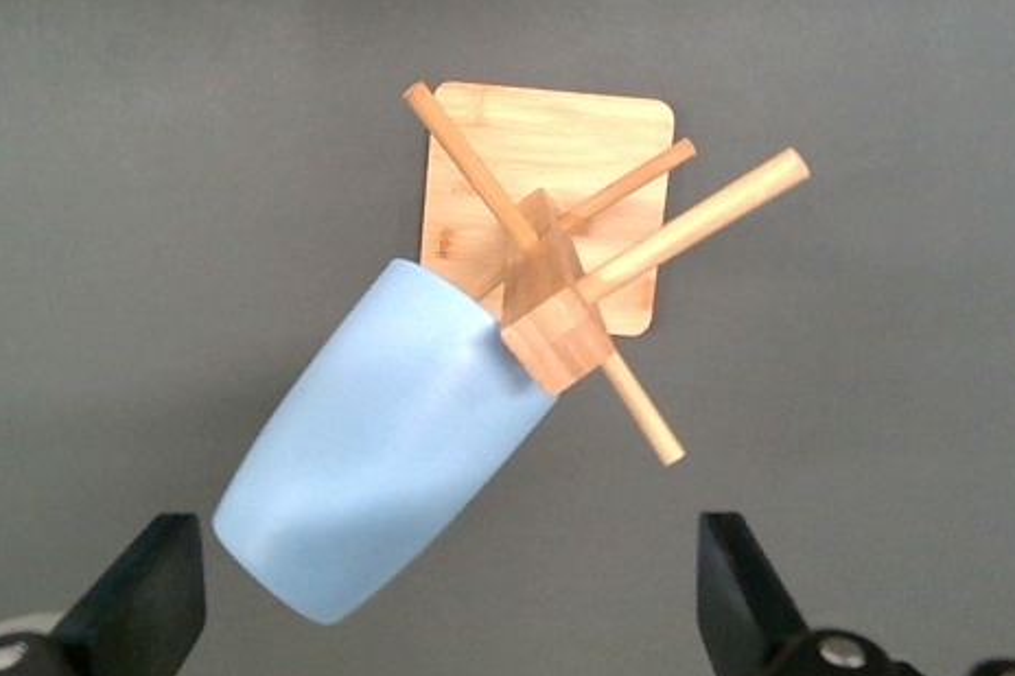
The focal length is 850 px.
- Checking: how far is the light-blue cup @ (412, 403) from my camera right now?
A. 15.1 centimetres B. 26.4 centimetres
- B
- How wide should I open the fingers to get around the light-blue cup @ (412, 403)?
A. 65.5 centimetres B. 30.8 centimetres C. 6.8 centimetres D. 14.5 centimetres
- C
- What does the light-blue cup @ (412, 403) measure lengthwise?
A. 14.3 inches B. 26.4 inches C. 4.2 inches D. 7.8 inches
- C
